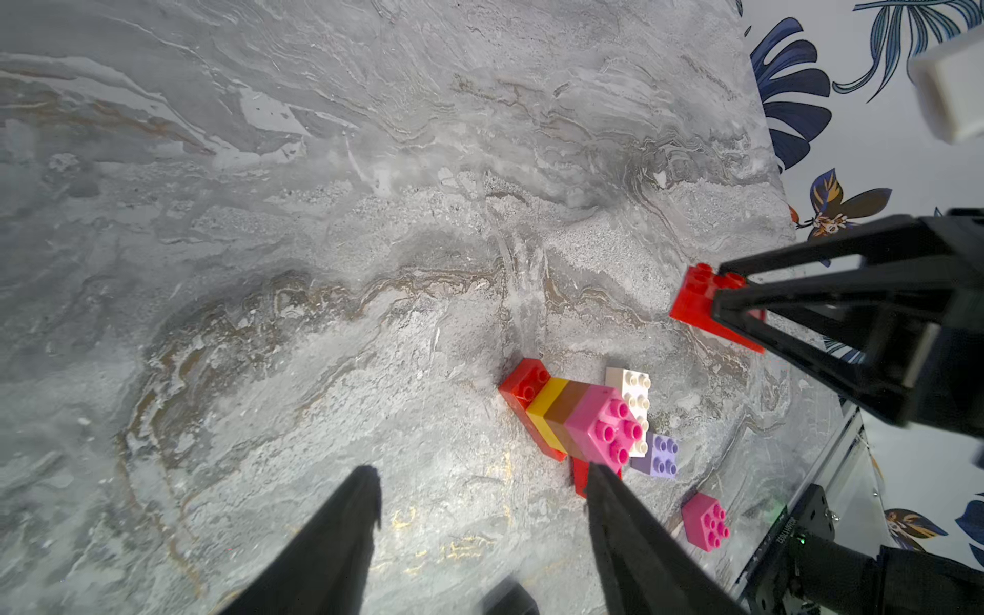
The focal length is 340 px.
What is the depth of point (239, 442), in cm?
17.3
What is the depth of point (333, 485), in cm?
19.1
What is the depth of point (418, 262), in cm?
22.7
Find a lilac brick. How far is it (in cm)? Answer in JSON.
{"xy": [657, 462], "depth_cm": 28.8}
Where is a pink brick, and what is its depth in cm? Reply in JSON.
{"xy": [705, 526], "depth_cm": 31.4}
